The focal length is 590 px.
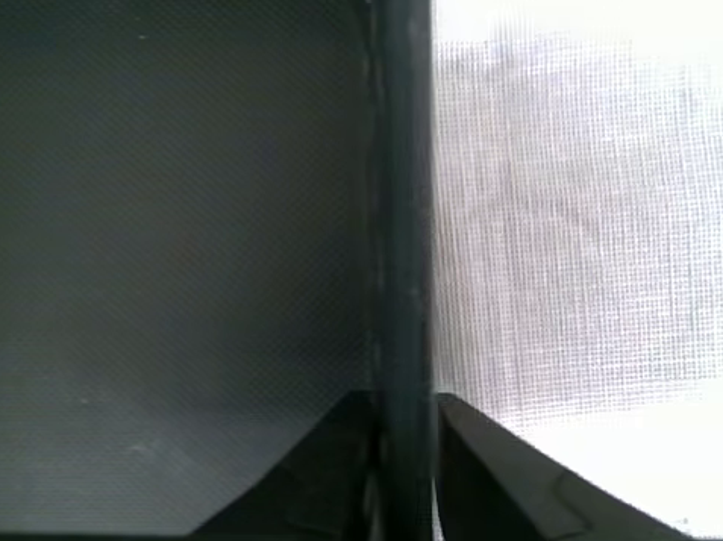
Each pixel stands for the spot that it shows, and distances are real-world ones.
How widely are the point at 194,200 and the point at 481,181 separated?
0.059 meters

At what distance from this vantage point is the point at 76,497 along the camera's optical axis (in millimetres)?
121

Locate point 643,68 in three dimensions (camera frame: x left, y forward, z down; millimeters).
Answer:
(-57, 121, -40)

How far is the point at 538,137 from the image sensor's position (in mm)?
122

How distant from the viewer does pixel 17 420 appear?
12.1cm

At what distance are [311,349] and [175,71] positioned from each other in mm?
63

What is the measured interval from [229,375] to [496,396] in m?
0.055

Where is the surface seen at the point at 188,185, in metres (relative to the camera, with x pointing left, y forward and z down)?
(0.035, 0.121, -0.017)

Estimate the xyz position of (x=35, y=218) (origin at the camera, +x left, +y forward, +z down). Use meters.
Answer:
(0.068, 0.122, -0.011)

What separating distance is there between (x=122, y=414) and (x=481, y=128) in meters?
0.095

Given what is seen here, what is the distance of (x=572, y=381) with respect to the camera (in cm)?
12.1

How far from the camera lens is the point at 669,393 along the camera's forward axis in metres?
0.120

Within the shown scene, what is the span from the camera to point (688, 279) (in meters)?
0.120

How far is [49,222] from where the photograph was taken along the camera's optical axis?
0.122 m

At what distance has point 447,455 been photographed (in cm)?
8.7

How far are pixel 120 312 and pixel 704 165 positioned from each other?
123mm

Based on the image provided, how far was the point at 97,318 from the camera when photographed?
121 millimetres
